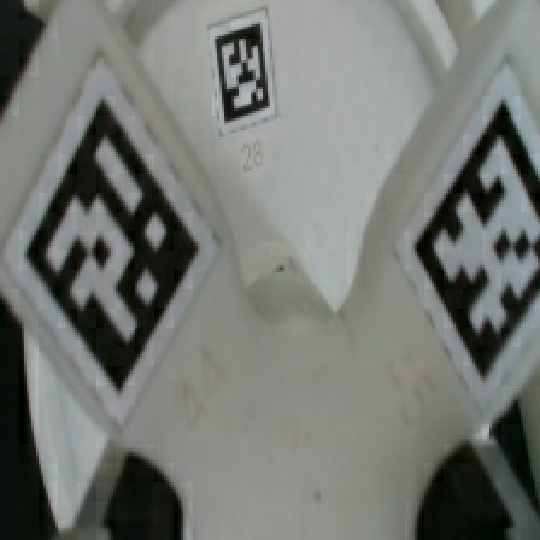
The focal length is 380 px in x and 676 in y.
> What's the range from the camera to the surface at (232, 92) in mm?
169
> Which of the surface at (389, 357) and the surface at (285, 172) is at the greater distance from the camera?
surface at (285, 172)
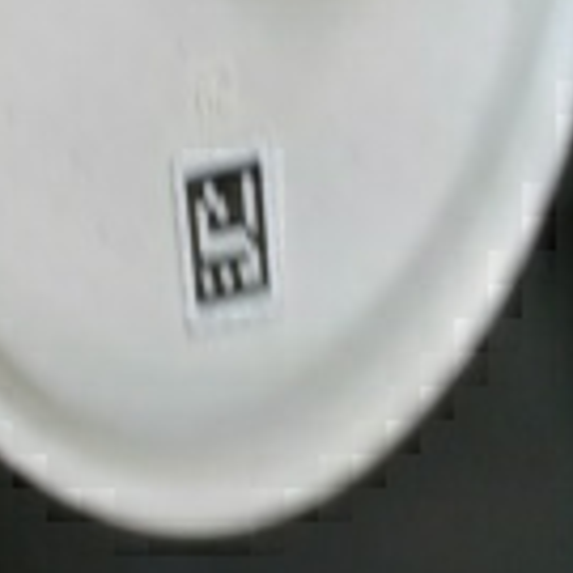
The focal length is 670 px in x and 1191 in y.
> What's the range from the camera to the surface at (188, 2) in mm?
163
